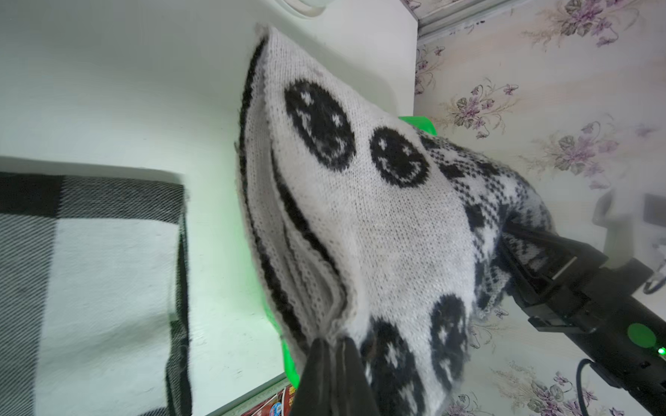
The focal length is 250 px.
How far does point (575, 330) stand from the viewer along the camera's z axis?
0.19m

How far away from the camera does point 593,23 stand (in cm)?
44.4

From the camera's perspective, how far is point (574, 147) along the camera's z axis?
0.46 meters

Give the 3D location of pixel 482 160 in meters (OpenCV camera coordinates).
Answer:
(0.141, -0.042, 0.233)

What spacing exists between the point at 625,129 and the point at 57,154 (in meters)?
0.74

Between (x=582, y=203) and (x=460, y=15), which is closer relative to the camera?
(x=582, y=203)

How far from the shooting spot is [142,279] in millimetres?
216

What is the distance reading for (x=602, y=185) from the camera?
0.43 meters

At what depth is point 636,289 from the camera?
0.19m

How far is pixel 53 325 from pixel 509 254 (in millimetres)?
377

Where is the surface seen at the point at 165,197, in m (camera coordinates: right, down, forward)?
(-0.146, -0.009, 0.223)

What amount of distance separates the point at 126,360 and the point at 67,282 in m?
0.07

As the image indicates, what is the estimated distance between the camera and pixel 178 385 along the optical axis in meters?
0.25

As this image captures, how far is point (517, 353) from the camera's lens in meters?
0.52

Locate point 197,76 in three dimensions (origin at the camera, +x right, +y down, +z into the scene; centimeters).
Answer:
(-13.3, -12.1, 25.0)

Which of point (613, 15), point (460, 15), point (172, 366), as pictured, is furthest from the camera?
point (460, 15)

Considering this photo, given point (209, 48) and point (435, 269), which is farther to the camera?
point (209, 48)

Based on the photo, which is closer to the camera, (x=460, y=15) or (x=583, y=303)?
(x=583, y=303)

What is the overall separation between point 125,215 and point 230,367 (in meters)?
0.20

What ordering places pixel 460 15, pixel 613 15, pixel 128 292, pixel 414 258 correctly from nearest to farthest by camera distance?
pixel 414 258 < pixel 128 292 < pixel 613 15 < pixel 460 15

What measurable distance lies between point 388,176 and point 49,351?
0.26 metres

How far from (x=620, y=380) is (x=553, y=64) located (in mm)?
527

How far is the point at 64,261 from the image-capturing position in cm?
18.2
